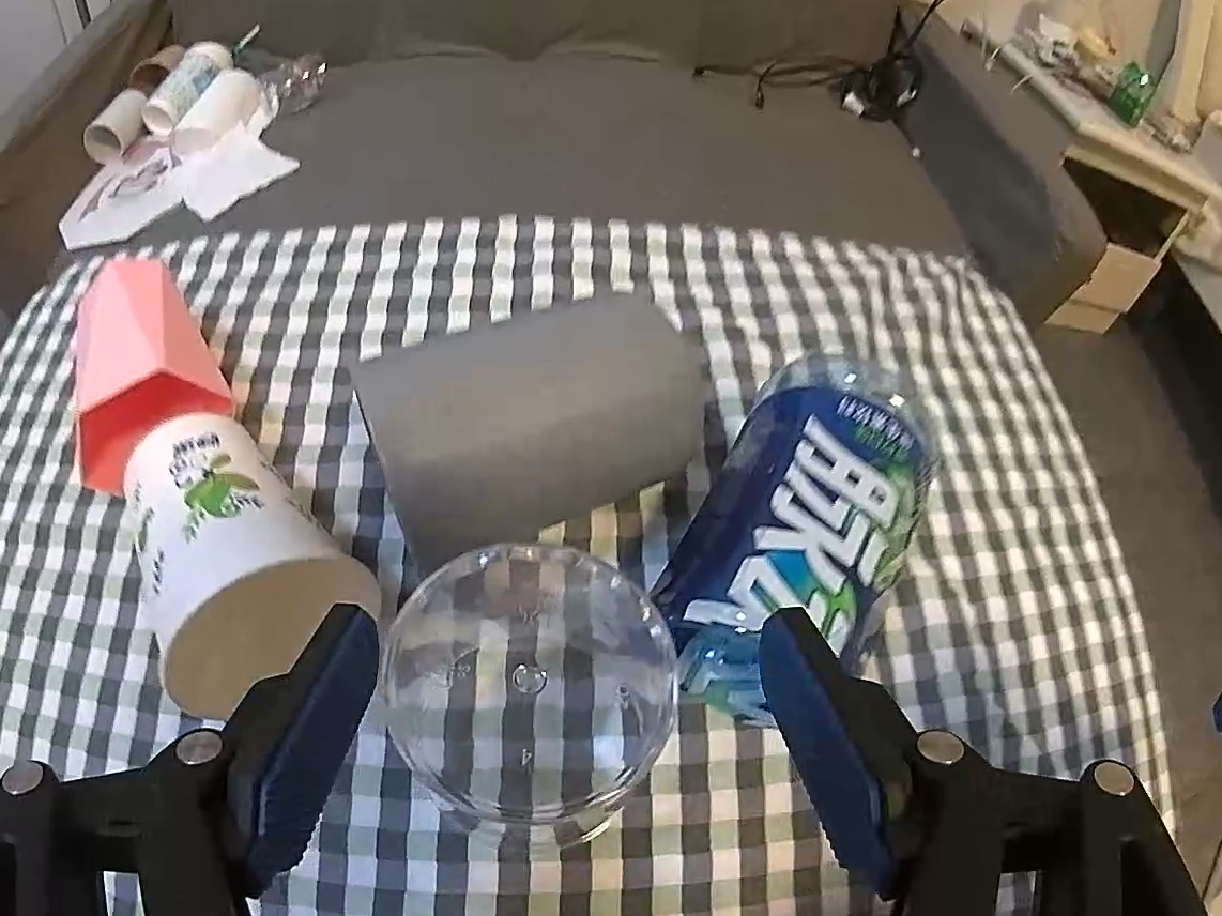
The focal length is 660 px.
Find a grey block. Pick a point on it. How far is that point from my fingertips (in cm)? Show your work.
Where the fingertips would meet: at (565, 618), depth: about 13.1 cm
Grey block: at (533, 418), depth: about 18.4 cm
Forward = object depth - fingertip depth = 18.4 - 13.1 = 5.3 cm
Right of the fingertips: about -0.9 cm
Down from the fingertips: about -4.3 cm
Total distance = sqrt(forward^2 + right^2 + down^2) = sqrt(5.3^2 + (-0.9)^2 + (-4.3)^2) = 6.9 cm
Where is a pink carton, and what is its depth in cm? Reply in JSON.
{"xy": [136, 372], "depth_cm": 18.8}
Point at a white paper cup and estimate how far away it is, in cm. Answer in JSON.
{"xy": [238, 554], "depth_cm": 15.1}
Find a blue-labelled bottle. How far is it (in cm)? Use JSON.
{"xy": [806, 549], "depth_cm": 16.4}
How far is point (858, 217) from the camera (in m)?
0.695
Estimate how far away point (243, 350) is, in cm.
27.1
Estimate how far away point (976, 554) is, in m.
0.236
